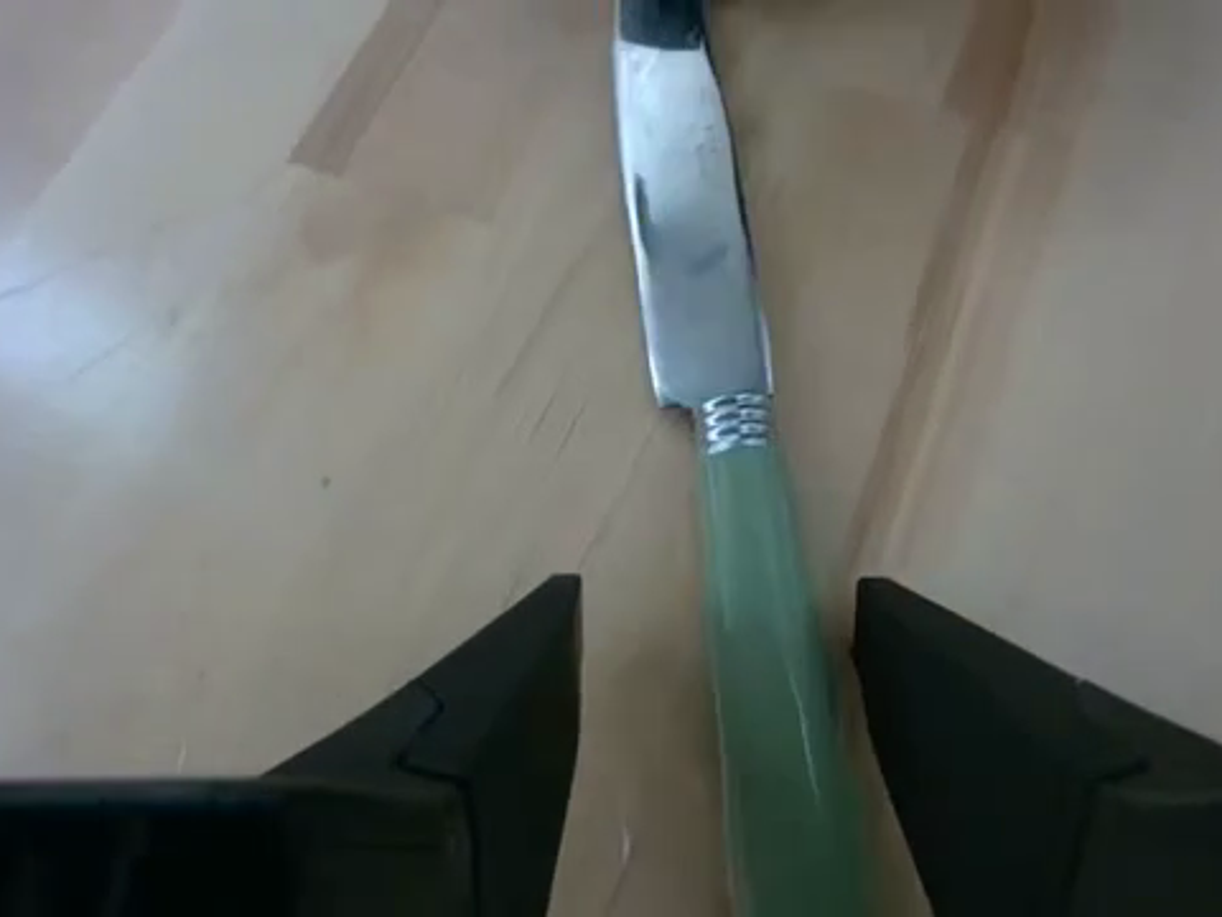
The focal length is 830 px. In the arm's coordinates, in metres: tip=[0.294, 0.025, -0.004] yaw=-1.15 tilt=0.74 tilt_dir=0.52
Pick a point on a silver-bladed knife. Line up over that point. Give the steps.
Silver-bladed knife: at (714, 406)
Where the gripper would land: (722, 610)
Error right in the image ≈ 0.000 m
Error up in the image ≈ 0.031 m
Image right, in the arm's axes = (cos(yaw), sin(yaw)) = (cos(-1.15), sin(-1.15)) = (0.408, -0.913)
Image up, in the arm's axes = (-sin(yaw), cos(yaw)) = (0.913, 0.408)
Move = error right × image right + error up × image up = 0.000 × (0.408, -0.913) + 0.031 × (0.913, 0.408) = (0.028, 0.013) m
Target = tip + move = (0.294, 0.025) + (0.028, 0.013) = (0.322, 0.038) m
Distance to move = √(0.028² + 0.013²) = 0.031 m
Lined up to begin with (within 0.02 m)? 0.031 ≥ 0.02, so no
